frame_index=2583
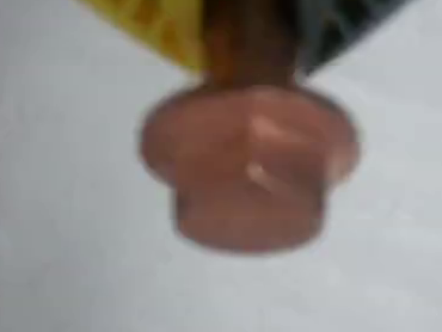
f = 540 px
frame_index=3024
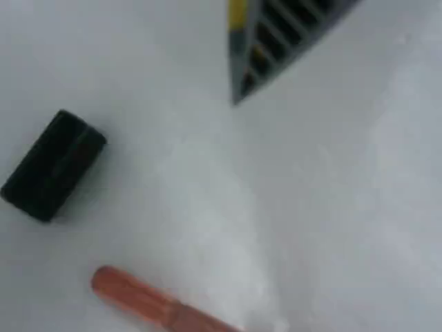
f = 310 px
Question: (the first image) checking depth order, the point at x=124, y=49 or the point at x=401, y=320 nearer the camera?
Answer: point at x=401, y=320

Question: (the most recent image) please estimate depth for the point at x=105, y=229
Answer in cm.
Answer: 20.3

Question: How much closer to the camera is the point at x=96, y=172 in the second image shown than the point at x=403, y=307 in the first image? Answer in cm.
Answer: 4.2

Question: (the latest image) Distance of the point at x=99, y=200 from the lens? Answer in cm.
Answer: 20.0

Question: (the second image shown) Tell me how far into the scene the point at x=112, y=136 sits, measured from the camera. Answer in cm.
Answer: 19.6

